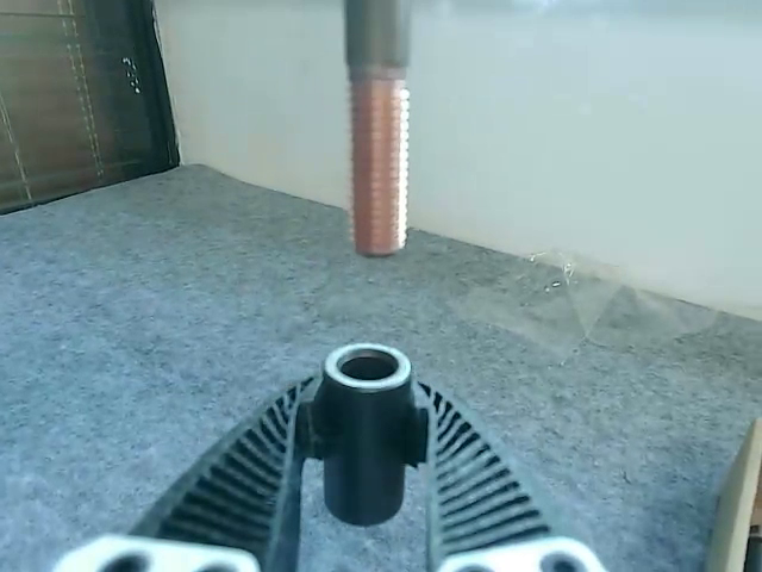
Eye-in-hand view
**Sanity check: how long is the copper bolt near 379,98 really? A rough figure will do.**
3 cm.

**For this image, determine the depth of the copper bolt near 379,98. A rough figure will do.**
8 cm.

**The cardboard box near 739,507 is how far from the camera? A rough figure will do.**
20 cm.

